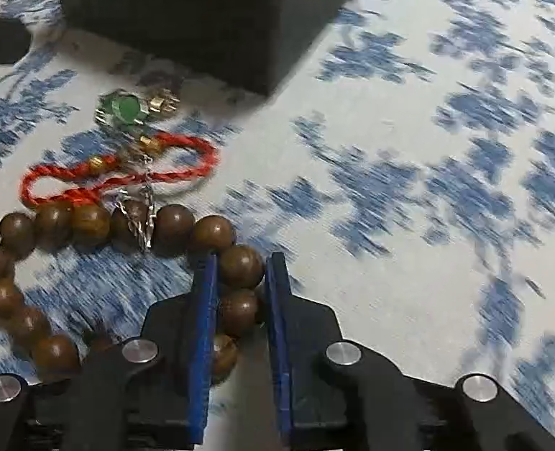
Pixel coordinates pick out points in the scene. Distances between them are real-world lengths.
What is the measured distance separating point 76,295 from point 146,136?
0.216ft

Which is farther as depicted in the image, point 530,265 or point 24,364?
point 530,265

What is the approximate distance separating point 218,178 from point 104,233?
0.045 m

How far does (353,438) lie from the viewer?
0.228 ft

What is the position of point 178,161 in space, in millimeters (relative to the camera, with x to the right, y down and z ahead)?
(-36, -23, 160)

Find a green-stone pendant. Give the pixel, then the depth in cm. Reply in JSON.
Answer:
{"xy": [121, 110], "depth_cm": 16.8}

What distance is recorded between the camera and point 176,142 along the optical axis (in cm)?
16.1

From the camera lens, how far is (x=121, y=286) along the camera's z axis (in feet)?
0.439

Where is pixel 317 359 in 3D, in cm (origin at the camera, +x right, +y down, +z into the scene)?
(0.8, 2.7, 8.6)

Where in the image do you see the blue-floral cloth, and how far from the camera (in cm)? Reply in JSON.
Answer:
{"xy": [495, 175], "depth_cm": 16.4}

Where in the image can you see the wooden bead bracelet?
[71, 248]

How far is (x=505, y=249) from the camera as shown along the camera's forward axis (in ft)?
0.483

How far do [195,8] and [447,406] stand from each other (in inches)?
6.06

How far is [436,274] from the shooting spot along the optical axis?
5.58 inches

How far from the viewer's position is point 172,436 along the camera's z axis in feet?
0.234

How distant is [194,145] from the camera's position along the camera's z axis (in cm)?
16.2

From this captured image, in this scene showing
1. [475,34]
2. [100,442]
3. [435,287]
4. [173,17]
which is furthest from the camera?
[475,34]

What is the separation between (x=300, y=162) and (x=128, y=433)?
0.387 ft

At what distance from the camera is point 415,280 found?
5.54 inches

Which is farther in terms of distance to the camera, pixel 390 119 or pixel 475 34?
pixel 475 34
